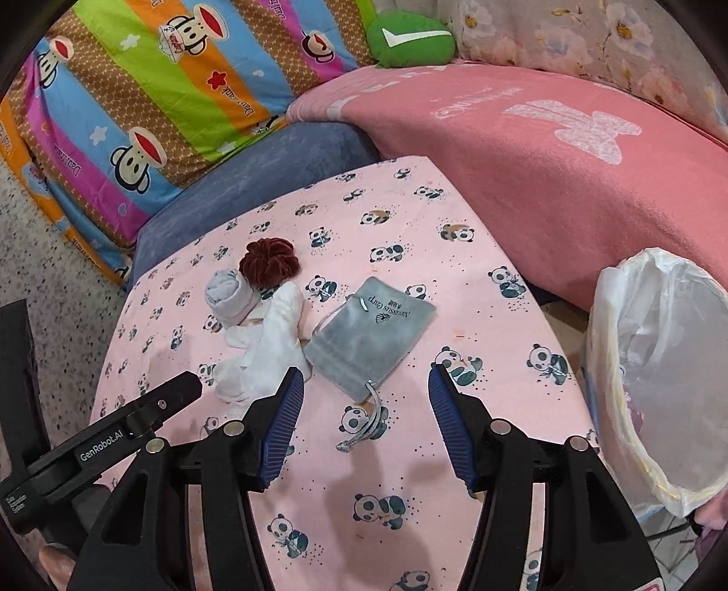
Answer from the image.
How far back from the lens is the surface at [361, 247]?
About 29.4 centimetres
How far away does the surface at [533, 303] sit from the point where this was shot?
About 20.0 centimetres
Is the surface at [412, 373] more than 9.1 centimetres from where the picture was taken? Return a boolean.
True
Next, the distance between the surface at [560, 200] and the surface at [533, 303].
About 19.4 centimetres
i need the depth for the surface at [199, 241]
About 44.9 centimetres
